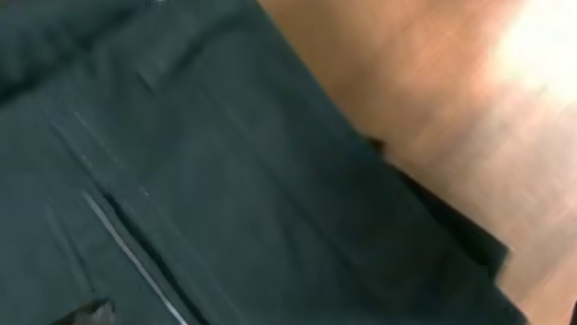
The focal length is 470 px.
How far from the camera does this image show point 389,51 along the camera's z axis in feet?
0.765

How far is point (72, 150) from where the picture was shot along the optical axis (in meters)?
0.237

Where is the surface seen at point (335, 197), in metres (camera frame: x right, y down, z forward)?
(0.023, 0.016, 0.221)

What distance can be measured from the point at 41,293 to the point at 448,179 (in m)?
0.200

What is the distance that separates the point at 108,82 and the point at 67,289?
99 mm

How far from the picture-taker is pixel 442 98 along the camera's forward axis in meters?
0.229

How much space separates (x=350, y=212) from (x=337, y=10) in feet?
0.333

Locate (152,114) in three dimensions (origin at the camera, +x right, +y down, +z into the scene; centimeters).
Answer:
(-6.3, -2.3, 23.3)

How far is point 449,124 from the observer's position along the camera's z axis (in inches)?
8.94

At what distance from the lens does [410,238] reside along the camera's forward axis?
213 mm

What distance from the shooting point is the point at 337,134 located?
0.224 metres

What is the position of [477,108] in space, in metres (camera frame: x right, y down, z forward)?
(0.094, -0.027, 0.226)

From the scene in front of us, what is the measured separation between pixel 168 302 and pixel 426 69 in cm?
16.6

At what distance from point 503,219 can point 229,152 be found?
136 mm

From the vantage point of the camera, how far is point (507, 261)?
21.8 cm

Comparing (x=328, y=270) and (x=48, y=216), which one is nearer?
(x=328, y=270)

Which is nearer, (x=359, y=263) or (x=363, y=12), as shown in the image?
(x=359, y=263)

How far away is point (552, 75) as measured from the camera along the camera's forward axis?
22.4cm

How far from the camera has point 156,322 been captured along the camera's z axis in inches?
8.95

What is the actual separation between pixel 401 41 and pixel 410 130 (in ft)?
0.150
